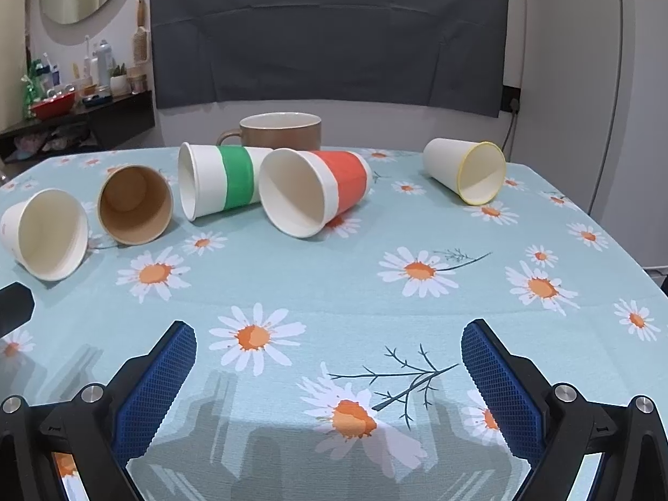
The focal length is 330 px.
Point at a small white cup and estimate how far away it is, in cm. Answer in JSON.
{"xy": [470, 169], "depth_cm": 34.0}
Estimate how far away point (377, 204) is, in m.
0.342
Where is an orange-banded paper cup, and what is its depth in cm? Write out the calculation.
Pixel: (305, 189)
Endpoints: (260, 191), (363, 196)
Apparent span = √((363 − 260)² + (196 − 191)²) = 103 px
True span ≈ 9.4 cm
Depth = focal length × true span / apparent span = 330 × 9.4 / 103 = 30.1 cm
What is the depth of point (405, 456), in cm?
12.1
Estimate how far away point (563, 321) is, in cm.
18.8
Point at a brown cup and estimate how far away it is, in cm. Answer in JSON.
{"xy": [293, 131], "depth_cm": 34.8}
